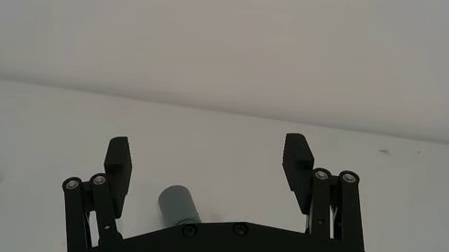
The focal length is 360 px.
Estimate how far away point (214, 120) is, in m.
0.416
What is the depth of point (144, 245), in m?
0.109
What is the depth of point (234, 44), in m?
0.408
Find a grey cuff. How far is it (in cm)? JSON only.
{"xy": [177, 207], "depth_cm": 26.9}
